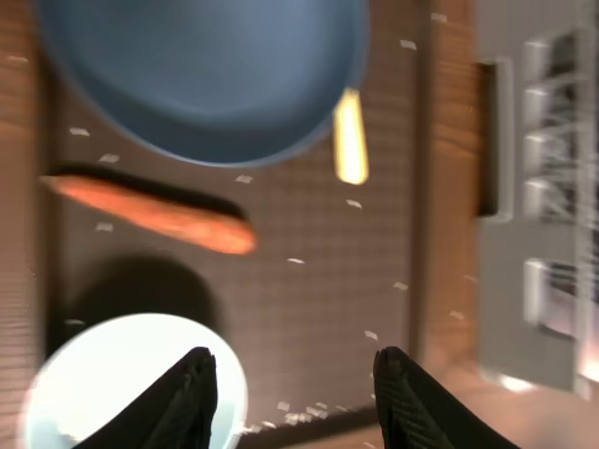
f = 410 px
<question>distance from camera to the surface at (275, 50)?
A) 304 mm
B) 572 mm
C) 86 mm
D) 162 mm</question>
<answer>A) 304 mm</answer>
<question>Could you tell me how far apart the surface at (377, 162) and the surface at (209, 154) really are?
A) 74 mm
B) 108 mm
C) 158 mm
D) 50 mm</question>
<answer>C) 158 mm</answer>
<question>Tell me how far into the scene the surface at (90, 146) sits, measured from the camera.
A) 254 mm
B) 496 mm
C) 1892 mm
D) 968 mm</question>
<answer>A) 254 mm</answer>
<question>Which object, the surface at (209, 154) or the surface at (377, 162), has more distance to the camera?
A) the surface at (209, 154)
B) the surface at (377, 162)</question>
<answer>B) the surface at (377, 162)</answer>
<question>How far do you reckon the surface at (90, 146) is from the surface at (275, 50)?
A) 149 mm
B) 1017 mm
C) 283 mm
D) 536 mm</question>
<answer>A) 149 mm</answer>
